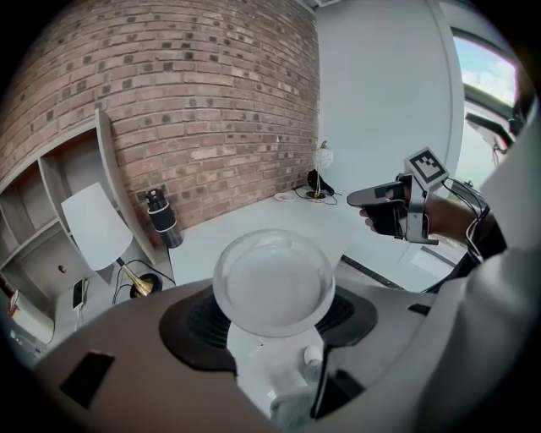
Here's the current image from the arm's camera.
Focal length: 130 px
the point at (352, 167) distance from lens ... 93.0 centimetres
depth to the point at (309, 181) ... 104.4 centimetres
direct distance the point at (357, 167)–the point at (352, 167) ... 4.3 centimetres
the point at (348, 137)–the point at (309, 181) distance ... 50.3 centimetres
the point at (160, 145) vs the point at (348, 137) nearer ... the point at (160, 145)
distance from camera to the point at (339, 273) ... 113.2 centimetres
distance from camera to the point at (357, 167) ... 90.2 centimetres
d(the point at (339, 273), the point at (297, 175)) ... 105.0 centimetres
